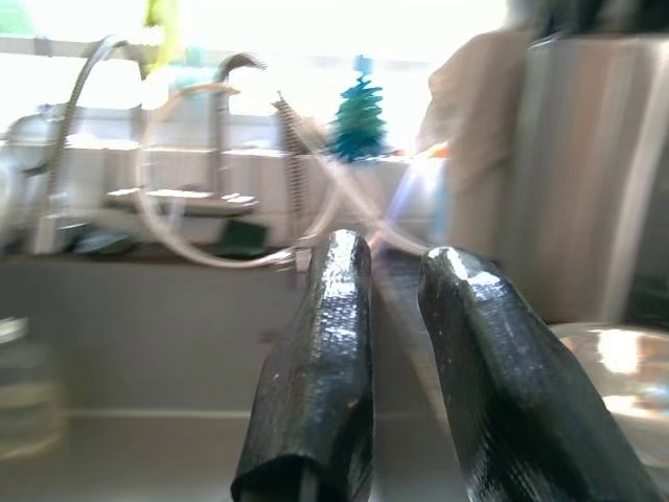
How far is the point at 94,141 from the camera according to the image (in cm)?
57.4

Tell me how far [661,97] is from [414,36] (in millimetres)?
337

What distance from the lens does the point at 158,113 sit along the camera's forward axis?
0.51 meters

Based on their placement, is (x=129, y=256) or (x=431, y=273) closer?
(x=431, y=273)

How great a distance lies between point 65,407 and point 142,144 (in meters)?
0.36

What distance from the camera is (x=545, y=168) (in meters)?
0.35

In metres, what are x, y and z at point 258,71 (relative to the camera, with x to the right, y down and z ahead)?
(-0.091, -0.208, 0.498)

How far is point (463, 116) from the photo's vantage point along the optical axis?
429mm

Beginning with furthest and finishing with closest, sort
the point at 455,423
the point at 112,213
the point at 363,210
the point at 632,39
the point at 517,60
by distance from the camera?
1. the point at 112,213
2. the point at 363,210
3. the point at 517,60
4. the point at 632,39
5. the point at 455,423

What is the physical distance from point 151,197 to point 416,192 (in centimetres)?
34.0

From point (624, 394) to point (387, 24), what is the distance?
1.715ft

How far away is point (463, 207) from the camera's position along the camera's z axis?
450mm

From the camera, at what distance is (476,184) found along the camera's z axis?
437 mm

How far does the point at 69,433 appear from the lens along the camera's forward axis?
54.3 cm

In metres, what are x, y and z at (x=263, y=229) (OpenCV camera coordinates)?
(-0.097, -0.022, 0.575)

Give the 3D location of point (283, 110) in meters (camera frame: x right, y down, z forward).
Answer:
(-0.053, -0.140, 0.434)

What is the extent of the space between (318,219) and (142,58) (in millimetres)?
284

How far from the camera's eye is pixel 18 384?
1.600 ft

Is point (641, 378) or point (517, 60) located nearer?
point (641, 378)

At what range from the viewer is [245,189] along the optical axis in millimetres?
549

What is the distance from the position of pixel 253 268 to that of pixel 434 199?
256 millimetres

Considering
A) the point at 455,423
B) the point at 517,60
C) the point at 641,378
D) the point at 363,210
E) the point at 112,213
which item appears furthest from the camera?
the point at 112,213

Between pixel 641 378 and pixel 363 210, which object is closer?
pixel 641 378
